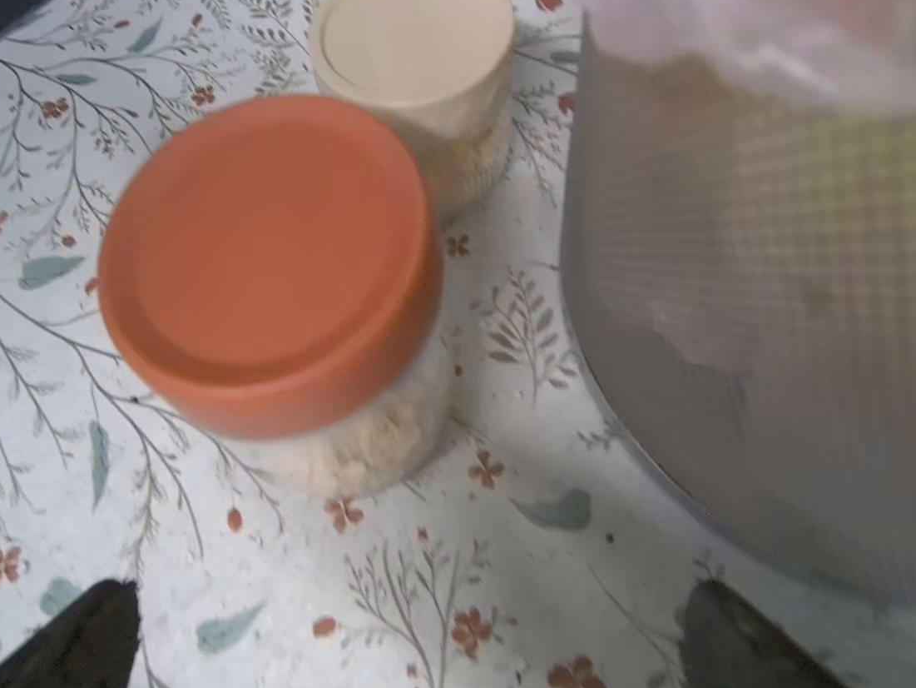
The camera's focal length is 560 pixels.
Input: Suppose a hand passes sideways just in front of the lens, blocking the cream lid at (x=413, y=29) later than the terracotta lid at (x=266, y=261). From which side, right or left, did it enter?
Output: left
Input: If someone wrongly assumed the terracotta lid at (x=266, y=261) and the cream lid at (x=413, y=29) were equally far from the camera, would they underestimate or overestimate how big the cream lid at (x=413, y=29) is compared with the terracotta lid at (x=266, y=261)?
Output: underestimate
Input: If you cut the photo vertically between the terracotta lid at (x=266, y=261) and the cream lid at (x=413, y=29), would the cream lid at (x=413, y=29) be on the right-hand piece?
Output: yes
